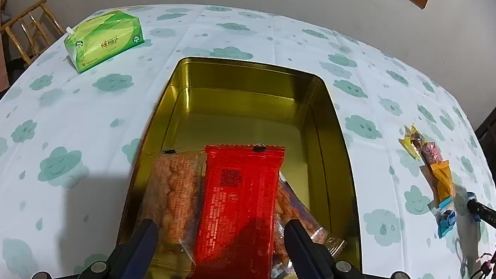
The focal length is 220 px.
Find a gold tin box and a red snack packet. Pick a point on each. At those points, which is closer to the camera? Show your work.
Gold tin box: at (324, 137), depth ≈ 22.7 cm
Red snack packet: at (240, 208), depth ≈ 14.9 cm
Comparison: 14.9 < 22.7
Answer: red snack packet
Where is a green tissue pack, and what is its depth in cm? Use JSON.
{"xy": [104, 40], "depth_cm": 29.0}
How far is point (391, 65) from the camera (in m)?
0.41
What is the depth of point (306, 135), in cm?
25.2
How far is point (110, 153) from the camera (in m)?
0.22
